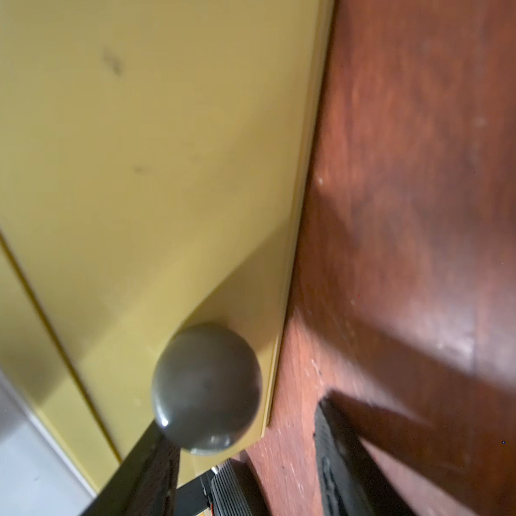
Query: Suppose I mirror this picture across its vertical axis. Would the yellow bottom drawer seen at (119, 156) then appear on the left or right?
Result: right
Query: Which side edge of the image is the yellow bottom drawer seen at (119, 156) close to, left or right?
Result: left
